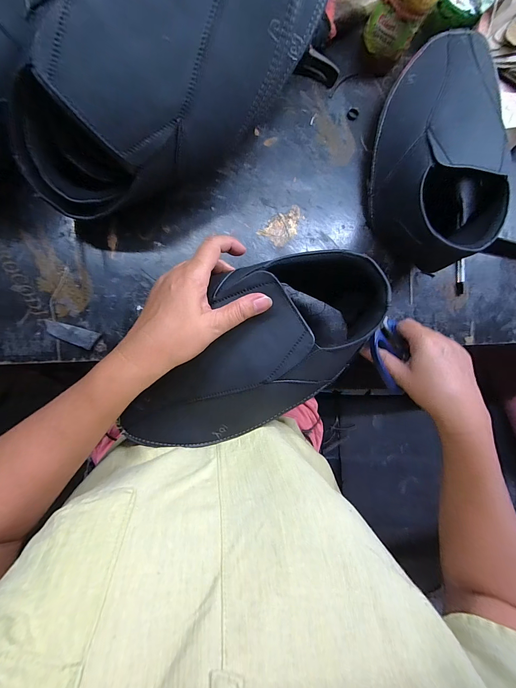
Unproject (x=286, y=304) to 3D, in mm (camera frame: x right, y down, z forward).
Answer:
(28, -38, 275)

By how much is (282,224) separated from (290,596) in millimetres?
367

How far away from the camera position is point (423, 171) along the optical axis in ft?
1.058

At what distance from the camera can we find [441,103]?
341mm

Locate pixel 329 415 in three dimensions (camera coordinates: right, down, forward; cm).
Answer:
(15.2, 15.2, 60.9)

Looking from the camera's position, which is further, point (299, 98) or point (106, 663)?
point (299, 98)

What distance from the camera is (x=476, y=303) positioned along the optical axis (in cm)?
41.6

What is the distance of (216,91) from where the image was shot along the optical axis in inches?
9.66

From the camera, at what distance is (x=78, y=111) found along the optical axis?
0.746 ft

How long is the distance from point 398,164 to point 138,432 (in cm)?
43.3

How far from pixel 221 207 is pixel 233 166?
5.5 centimetres

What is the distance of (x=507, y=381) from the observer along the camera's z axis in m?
0.697

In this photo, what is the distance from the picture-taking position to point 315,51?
1.190ft

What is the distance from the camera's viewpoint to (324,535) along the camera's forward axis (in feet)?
0.676

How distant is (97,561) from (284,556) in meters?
0.115

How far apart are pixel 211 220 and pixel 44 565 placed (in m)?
0.348

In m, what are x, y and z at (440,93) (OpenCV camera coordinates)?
(0.219, -0.299, 0.344)

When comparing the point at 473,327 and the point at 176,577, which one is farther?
the point at 473,327

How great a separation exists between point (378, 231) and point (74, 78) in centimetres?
34.8

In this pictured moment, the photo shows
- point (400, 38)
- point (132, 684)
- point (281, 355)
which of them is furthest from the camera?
point (400, 38)

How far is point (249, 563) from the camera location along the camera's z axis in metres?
0.187

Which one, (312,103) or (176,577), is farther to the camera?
(312,103)

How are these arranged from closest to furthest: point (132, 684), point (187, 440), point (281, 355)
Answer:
1. point (132, 684)
2. point (281, 355)
3. point (187, 440)
